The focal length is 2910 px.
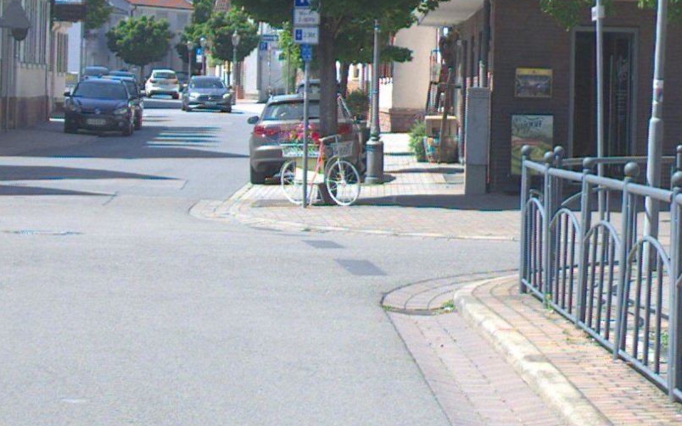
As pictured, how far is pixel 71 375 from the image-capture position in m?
15.0

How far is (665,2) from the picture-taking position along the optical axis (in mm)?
34339

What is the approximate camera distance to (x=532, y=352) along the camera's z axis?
1578 cm

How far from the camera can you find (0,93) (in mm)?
64156

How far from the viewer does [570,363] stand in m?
15.0

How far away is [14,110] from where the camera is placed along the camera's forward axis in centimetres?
6821
